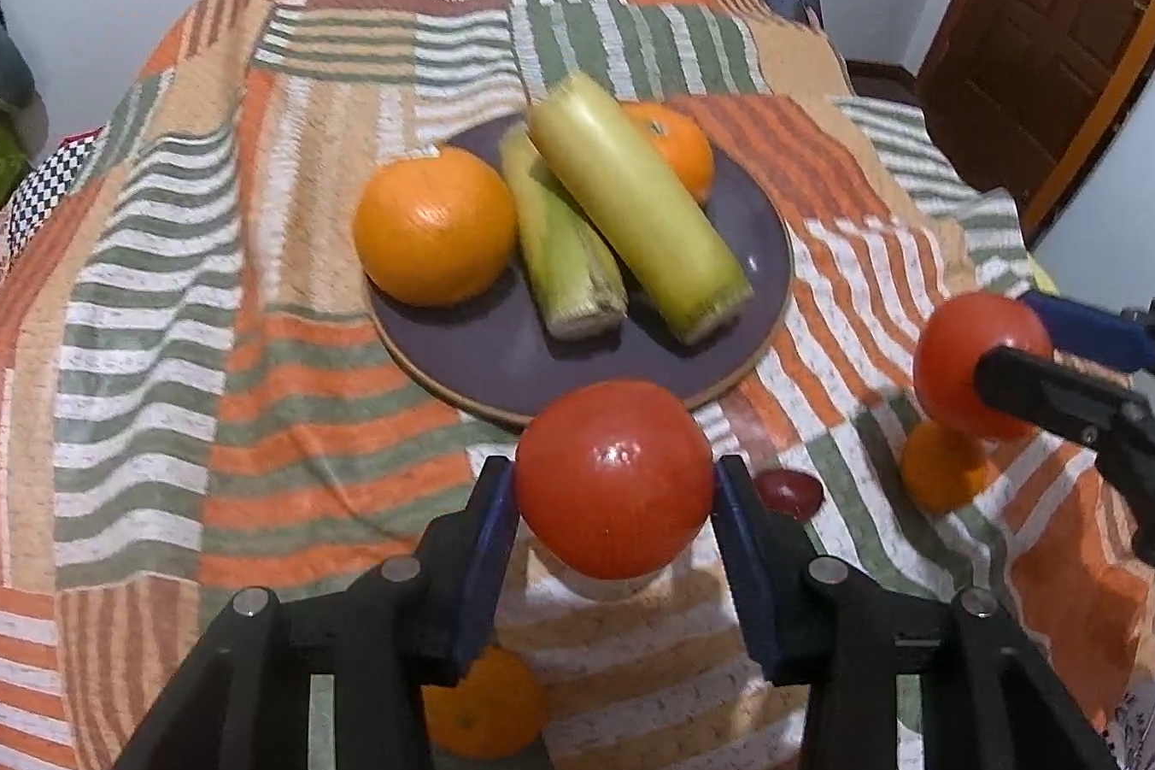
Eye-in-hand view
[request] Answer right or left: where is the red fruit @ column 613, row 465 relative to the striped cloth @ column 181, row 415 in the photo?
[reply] Right
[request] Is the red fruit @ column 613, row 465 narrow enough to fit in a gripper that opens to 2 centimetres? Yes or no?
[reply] No
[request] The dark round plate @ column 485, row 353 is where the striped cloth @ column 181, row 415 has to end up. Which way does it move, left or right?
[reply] Right
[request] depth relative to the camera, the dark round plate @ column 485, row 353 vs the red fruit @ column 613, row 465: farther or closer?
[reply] Farther
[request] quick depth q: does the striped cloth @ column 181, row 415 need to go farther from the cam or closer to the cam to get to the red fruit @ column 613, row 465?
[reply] Closer
